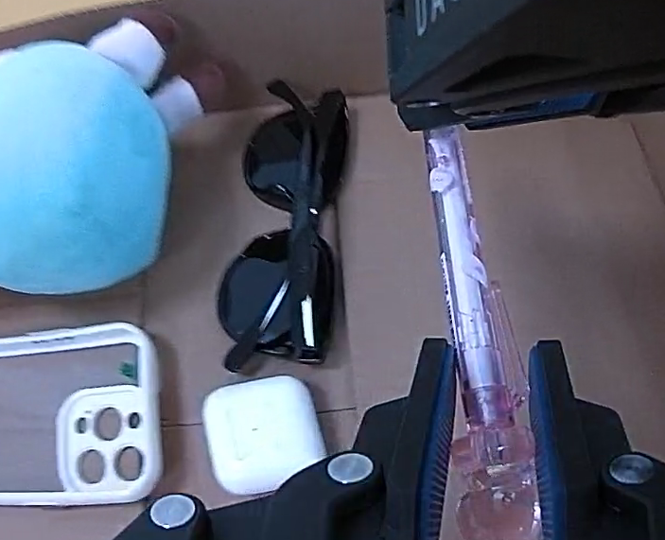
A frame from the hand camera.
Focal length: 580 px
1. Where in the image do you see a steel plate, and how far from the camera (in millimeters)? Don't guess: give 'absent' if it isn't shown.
absent
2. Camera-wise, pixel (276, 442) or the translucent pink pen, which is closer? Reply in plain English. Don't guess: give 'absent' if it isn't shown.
The translucent pink pen, I think.
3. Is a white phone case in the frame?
yes
